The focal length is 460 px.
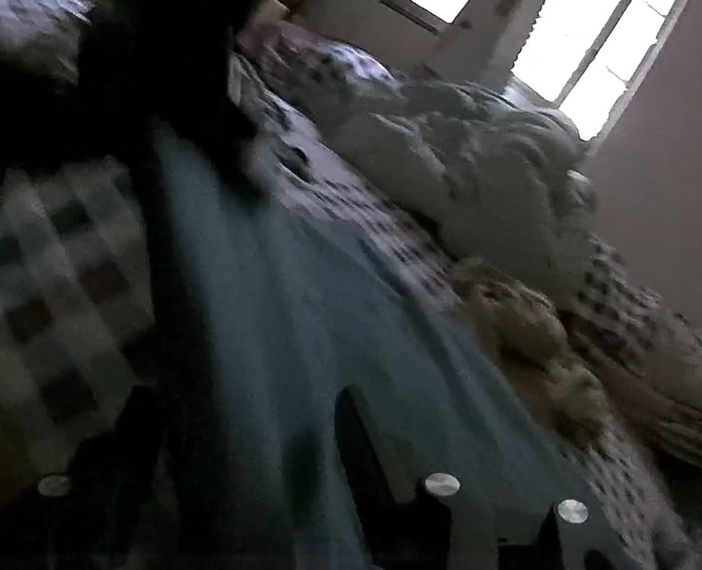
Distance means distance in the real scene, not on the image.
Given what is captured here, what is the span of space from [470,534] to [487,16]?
163.5 centimetres

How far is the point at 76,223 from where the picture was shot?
23.2 centimetres

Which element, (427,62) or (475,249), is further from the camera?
(427,62)

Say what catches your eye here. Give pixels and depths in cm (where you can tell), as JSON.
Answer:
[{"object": "crumpled white duvet", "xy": [482, 165], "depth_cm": 73.9}, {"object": "pale blue knitted cloth", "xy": [258, 358]}, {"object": "checked bedsheet", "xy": [50, 269], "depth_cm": 21.2}]

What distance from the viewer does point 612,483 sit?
514 mm

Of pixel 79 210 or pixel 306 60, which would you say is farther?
pixel 306 60

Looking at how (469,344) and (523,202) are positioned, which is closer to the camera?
(469,344)

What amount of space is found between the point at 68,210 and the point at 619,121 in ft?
5.283

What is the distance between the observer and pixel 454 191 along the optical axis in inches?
29.32

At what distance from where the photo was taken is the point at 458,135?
86.7 cm

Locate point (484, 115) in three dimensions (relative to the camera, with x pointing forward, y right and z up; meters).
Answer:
(0.929, 0.307, 0.363)

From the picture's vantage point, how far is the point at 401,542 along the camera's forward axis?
7.4 cm

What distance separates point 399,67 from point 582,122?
0.705 metres

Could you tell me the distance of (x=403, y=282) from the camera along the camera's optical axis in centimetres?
36.6

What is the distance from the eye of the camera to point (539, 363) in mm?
436

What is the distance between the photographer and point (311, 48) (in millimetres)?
1041

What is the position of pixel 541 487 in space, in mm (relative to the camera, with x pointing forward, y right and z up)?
(269, 135, -133)

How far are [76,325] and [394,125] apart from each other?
74.0cm
